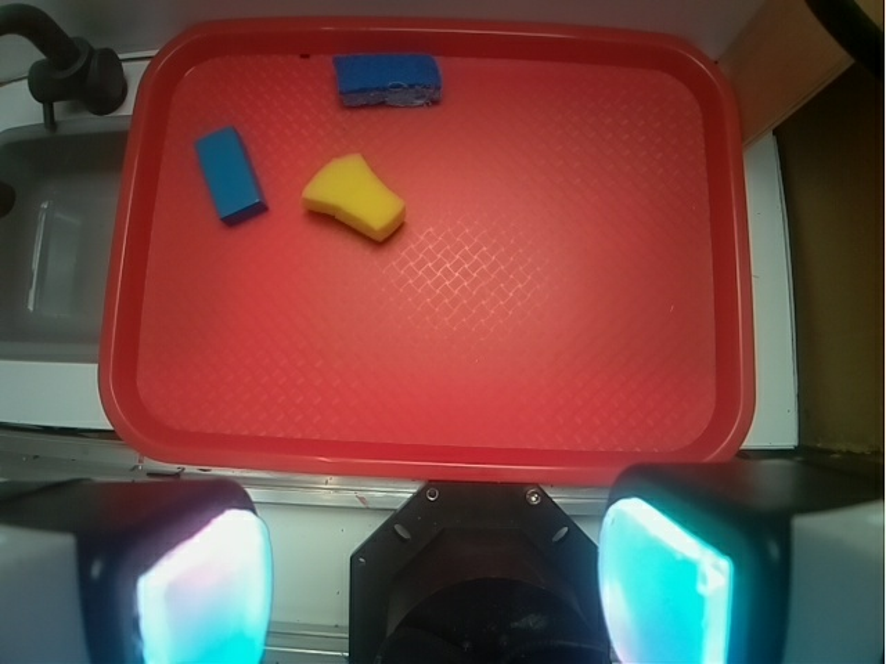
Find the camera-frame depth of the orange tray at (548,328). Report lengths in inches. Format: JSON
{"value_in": 11.4}
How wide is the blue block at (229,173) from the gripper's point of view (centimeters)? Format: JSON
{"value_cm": 3.0}
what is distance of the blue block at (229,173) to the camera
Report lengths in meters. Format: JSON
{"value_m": 0.290}
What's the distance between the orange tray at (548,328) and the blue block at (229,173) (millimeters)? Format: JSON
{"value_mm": 229}
